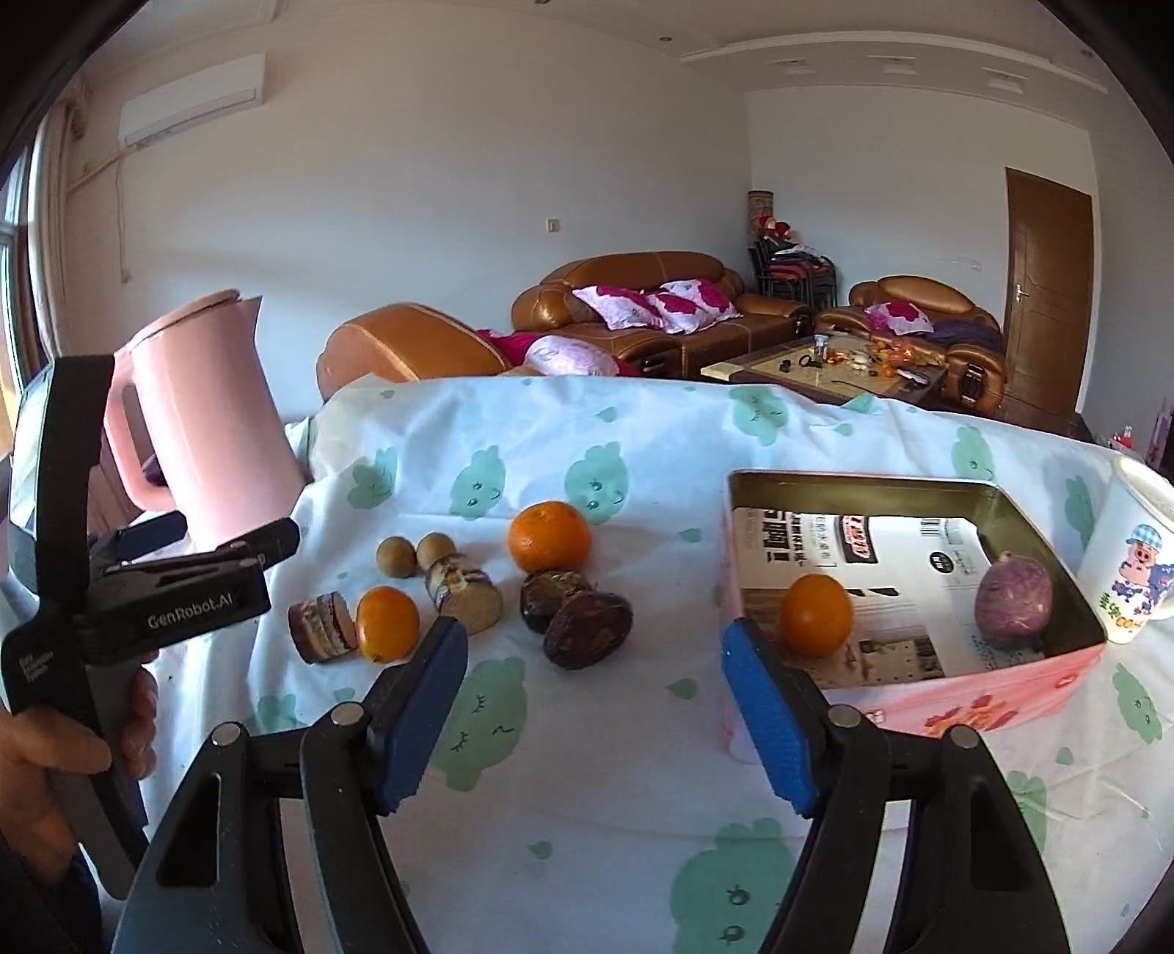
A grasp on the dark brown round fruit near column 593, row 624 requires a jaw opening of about 1.6 inches.
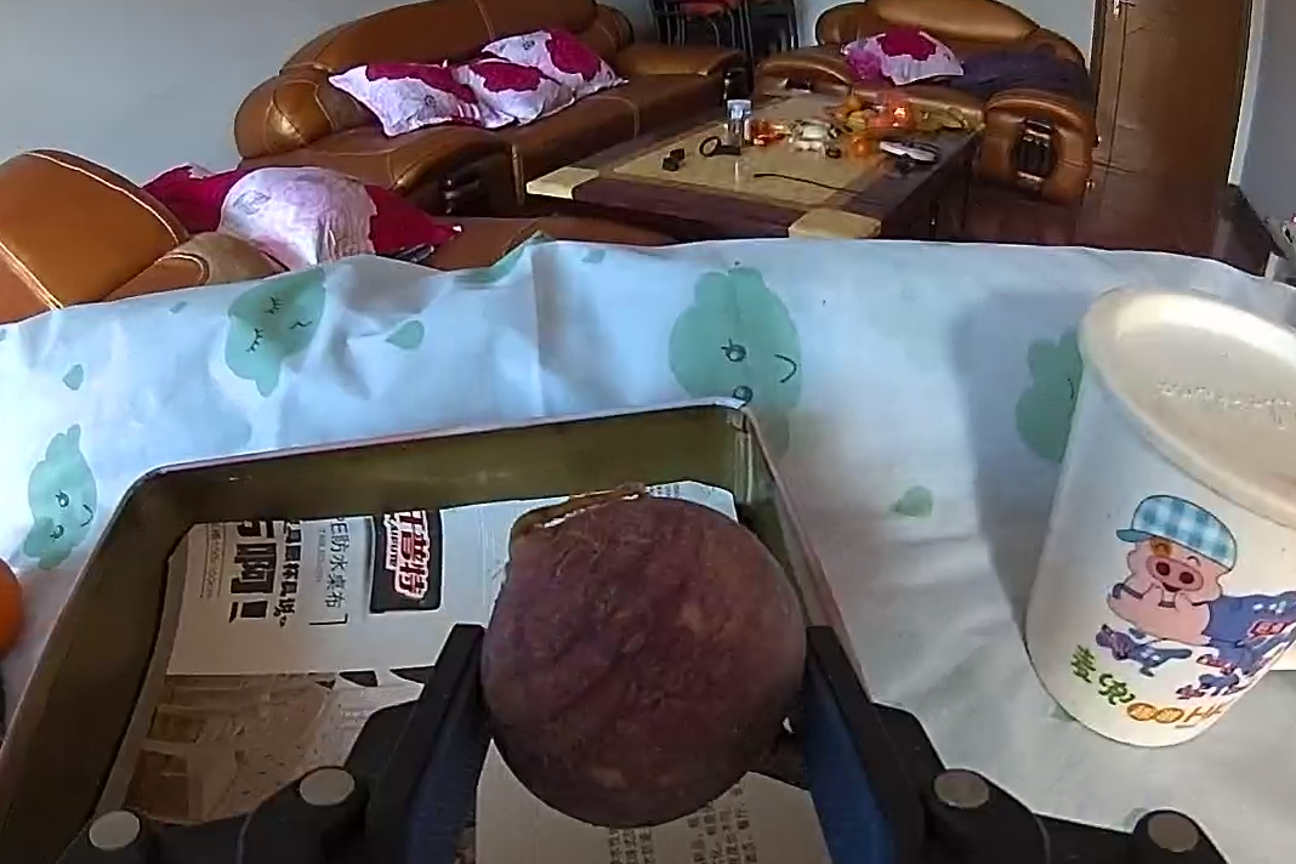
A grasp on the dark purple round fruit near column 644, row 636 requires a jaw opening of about 1.7 inches.
